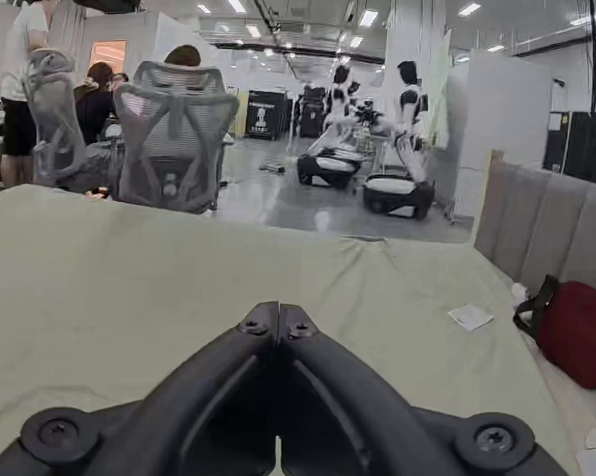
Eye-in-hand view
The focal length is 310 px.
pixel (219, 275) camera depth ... 77 centimetres
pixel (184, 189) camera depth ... 130 centimetres
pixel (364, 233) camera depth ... 253 centimetres
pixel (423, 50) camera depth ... 475 centimetres
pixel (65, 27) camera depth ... 452 centimetres
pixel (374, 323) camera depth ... 66 centimetres
